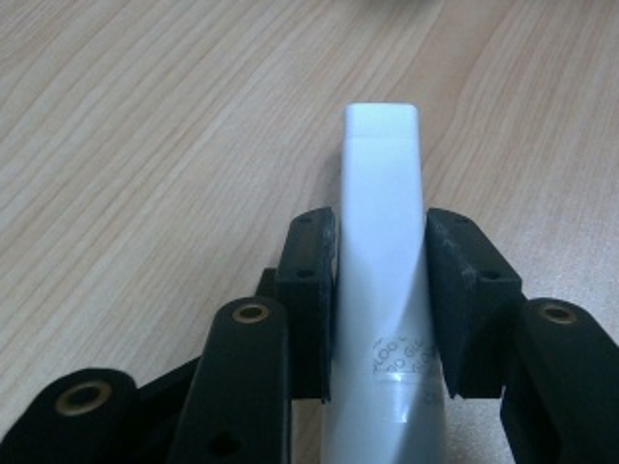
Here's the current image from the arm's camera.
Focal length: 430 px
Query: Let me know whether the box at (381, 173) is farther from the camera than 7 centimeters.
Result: yes
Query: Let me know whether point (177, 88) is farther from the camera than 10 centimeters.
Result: yes
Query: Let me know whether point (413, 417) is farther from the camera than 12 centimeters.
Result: no
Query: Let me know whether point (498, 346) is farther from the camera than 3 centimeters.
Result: yes
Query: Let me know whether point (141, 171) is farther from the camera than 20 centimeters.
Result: no
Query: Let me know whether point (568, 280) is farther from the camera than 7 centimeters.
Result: yes
